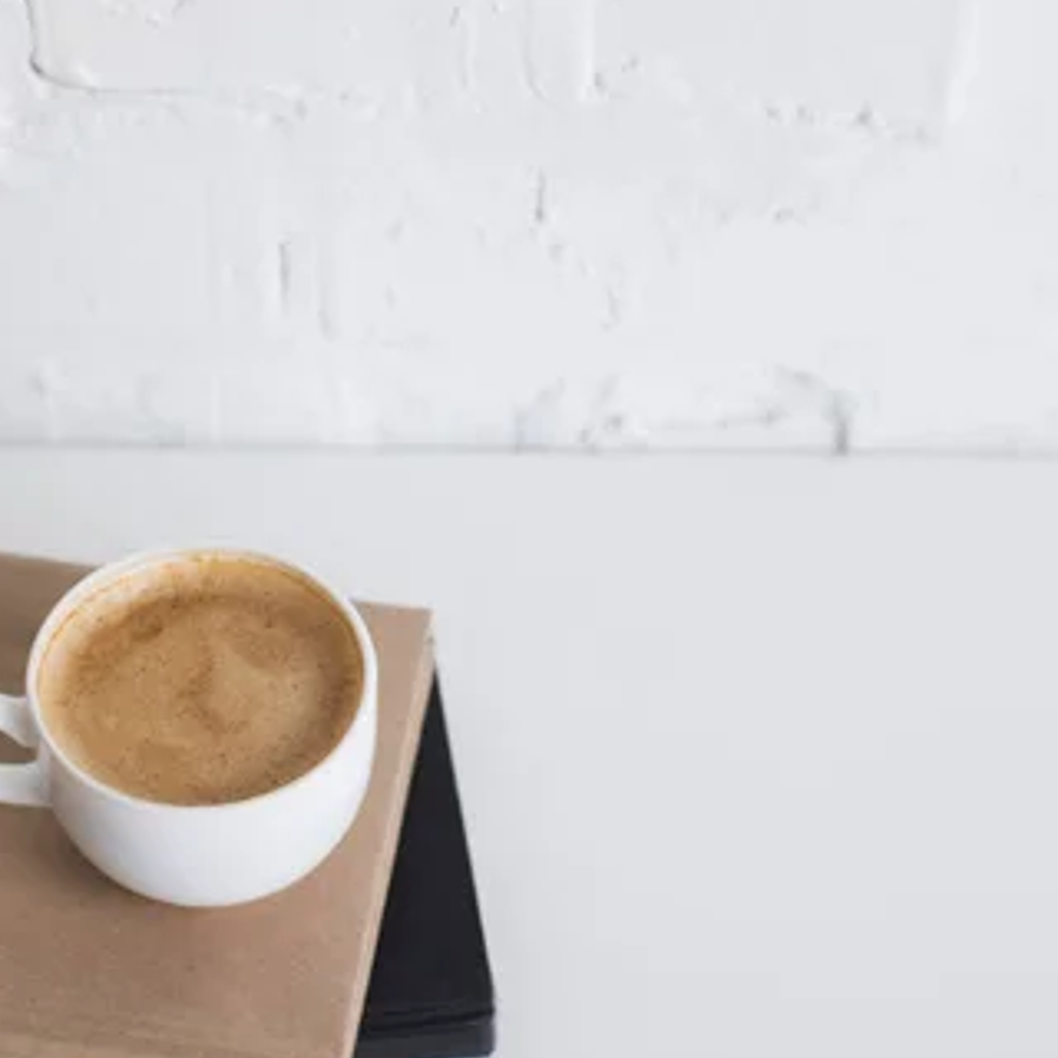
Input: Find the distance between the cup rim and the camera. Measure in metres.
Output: 0.850 metres.
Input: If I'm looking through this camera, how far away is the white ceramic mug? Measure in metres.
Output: 0.776 metres.
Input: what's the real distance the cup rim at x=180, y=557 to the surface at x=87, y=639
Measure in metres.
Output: 0.038 metres.
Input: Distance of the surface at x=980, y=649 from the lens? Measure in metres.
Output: 0.961 metres.
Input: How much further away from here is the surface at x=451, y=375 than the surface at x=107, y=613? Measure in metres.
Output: 0.194 metres.
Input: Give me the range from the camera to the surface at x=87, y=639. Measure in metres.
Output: 0.829 metres.
